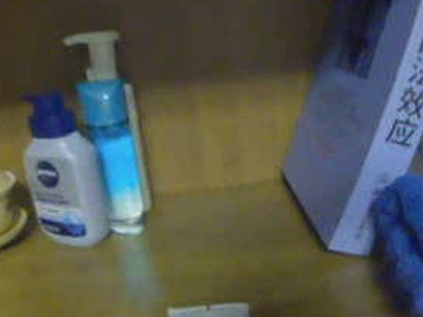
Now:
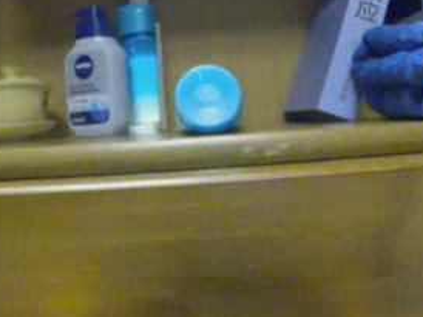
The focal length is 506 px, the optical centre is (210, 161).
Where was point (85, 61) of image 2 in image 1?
[48, 168]
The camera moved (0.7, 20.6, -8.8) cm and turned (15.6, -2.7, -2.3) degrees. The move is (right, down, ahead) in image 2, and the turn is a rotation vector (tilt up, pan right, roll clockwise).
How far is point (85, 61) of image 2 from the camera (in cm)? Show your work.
Same point in image 1: (48, 168)
Lens distortion: too large to triangulate
Depth ≈ 44.8 cm
